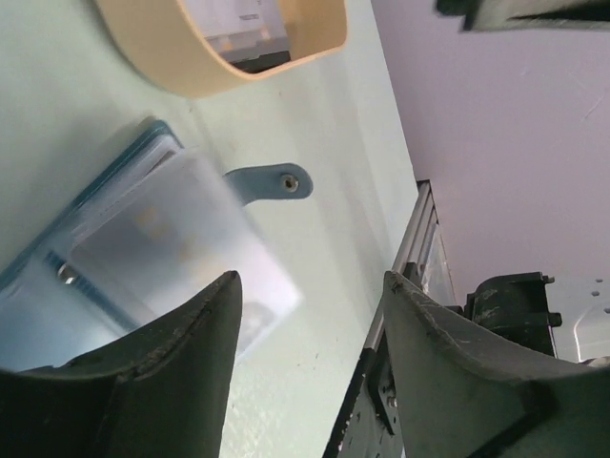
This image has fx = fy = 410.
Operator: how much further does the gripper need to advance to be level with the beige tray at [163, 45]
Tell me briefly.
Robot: About 7.2 cm.
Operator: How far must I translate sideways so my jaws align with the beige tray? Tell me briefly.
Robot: Best guess: 5.6 cm left.
